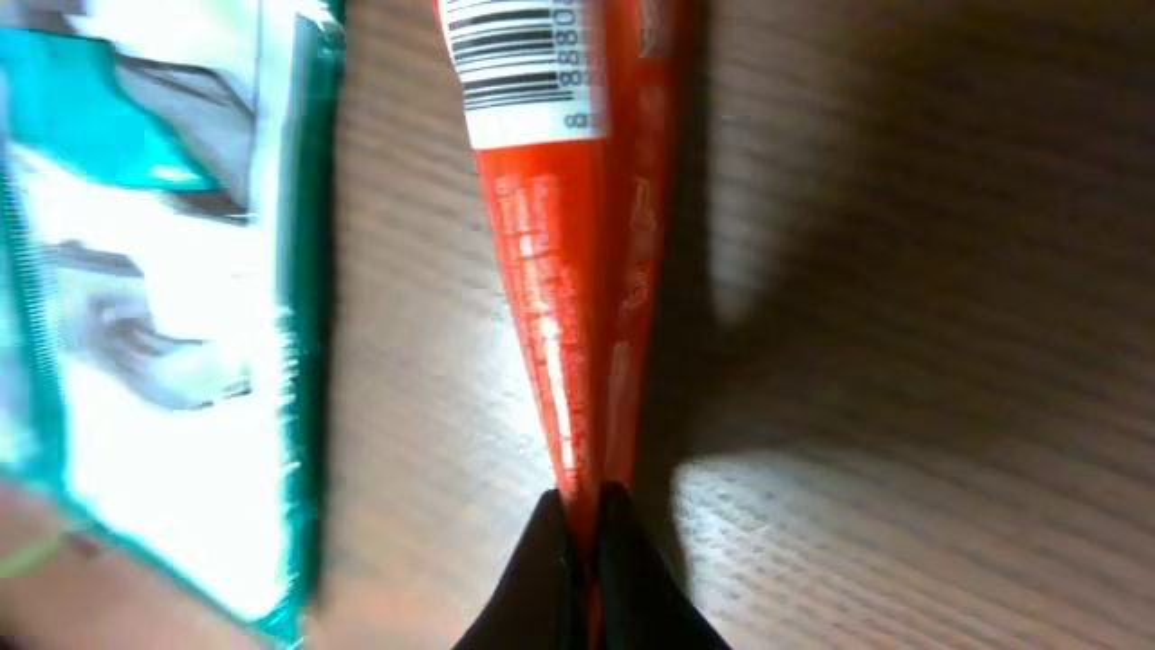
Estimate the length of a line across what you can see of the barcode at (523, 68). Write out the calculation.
True size ≈ 1.4 cm
Opposite edges: (459, 75), (586, 63)
Apparent size = √((586 − 459)² + (75 − 63)²) = 128 px
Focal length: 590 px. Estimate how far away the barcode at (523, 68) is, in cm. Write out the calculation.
Depth = focal length × true size / apparent size = 590 × 1.4 / 128 = 6.5 cm
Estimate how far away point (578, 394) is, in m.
0.074
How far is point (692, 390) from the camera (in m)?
0.093
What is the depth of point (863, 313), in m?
0.079
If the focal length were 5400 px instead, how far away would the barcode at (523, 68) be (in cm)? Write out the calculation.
Depth = focal length × true size / apparent size = 5400 × 1.4 / 128 = 59.1 cm
